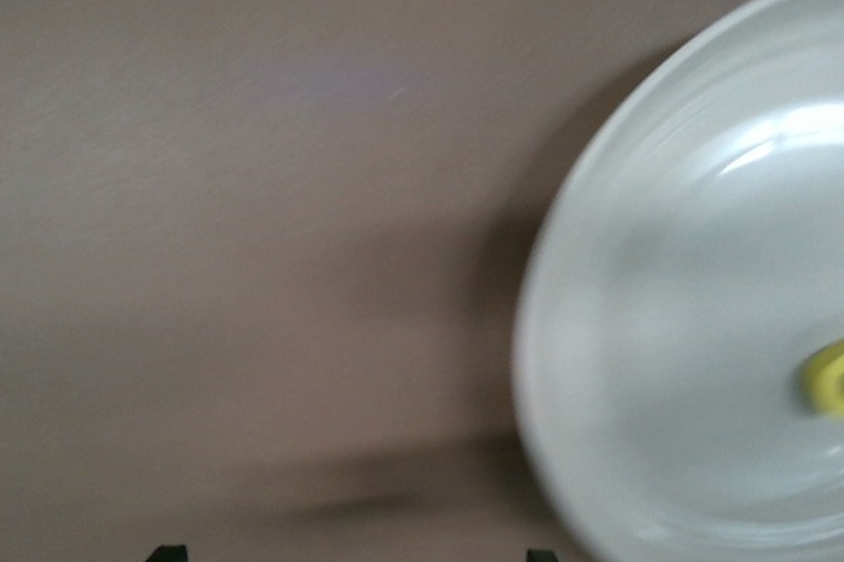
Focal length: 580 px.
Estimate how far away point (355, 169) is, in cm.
17.9
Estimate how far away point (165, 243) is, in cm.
18.6
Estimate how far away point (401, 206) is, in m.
0.182
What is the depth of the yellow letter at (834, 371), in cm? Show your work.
True span ≈ 2.4 cm
Edge pixels: (834, 344), (834, 417)
Apparent span = 417 − 344 = 73 px
Distance from the camera = focal length × true span ÷ apparent span = 580 × 2.4 ÷ 73 = 19.1 cm
